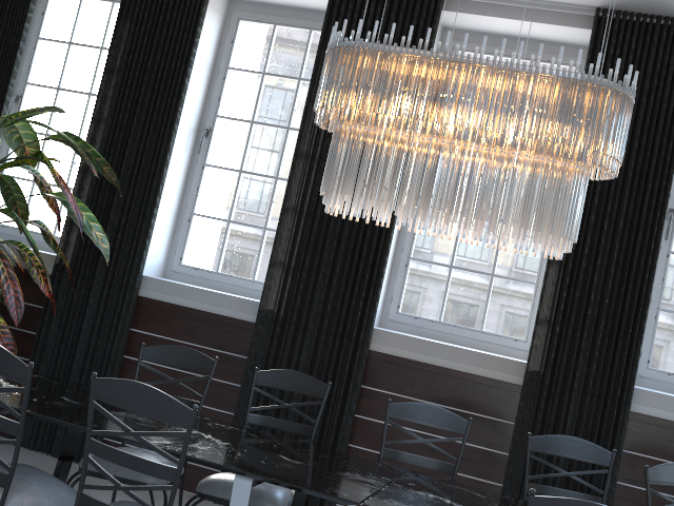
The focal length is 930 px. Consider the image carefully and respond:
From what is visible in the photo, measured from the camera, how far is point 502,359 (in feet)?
17.6

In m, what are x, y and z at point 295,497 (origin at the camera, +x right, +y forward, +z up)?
(-0.18, 4.08, -1.04)

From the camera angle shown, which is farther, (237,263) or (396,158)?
(237,263)

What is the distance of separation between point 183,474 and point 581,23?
336 centimetres

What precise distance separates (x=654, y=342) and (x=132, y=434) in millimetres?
3443

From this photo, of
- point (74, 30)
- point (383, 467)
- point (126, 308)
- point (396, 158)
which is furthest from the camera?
point (74, 30)

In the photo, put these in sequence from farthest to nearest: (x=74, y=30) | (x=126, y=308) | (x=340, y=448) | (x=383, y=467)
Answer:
(x=74, y=30), (x=126, y=308), (x=340, y=448), (x=383, y=467)

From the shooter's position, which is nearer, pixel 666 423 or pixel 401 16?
pixel 666 423

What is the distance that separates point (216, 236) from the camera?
633 centimetres

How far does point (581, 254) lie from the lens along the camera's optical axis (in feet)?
17.1

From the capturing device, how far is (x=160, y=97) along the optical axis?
238 inches

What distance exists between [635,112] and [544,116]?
202cm

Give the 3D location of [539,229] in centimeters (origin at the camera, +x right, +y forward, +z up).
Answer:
(76, 345, 9)

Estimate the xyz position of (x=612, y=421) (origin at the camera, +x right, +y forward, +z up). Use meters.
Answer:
(1.50, 5.07, -0.91)

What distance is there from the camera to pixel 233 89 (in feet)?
21.0

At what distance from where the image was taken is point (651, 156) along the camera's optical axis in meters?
5.18

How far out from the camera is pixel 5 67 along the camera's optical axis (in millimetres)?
6429

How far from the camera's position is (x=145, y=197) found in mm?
5997

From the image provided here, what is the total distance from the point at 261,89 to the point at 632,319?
2.88 meters

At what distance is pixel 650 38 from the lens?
5256 millimetres

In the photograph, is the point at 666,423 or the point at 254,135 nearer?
the point at 666,423

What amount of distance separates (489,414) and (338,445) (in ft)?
2.92

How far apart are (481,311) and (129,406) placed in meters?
3.06
